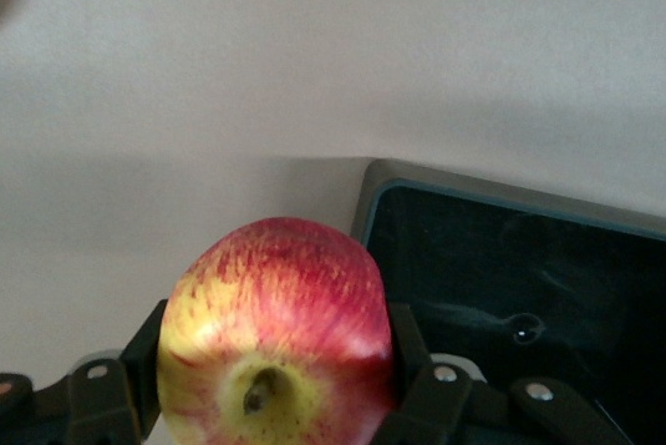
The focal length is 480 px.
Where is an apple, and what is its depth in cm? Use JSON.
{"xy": [275, 350], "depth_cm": 11.5}
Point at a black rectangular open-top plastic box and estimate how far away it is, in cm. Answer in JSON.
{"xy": [524, 282], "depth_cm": 38.3}
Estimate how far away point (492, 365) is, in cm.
39.4
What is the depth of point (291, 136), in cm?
35.9
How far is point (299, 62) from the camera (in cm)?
35.0
